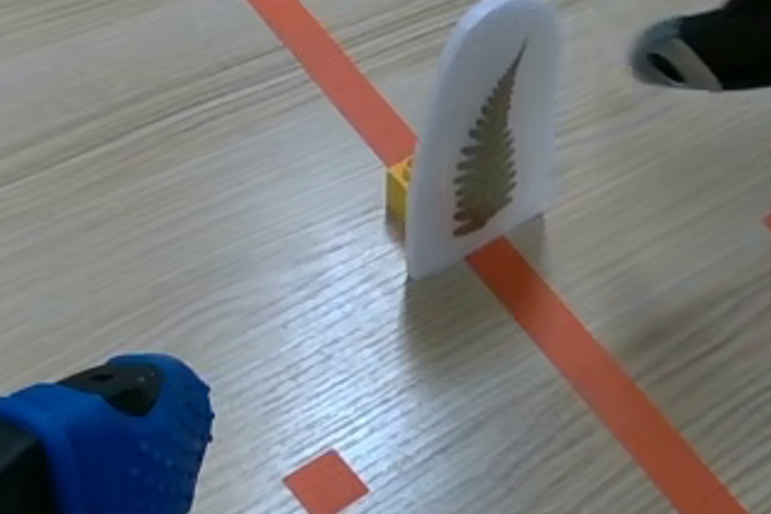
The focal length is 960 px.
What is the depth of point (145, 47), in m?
0.406
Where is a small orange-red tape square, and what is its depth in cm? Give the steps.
Location: (325, 483)
Edge pixels: (301, 502), (351, 467)
Size in the image = sqrt((351 - 301)**2 + (502 - 467)**2) = 61 px
Physical size ~ 1.9 cm
Depth = focal length * physical size / size in the image = 960 * 1.9 / 61 = 29.9 cm
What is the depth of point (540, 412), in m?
0.327
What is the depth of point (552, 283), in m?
0.356
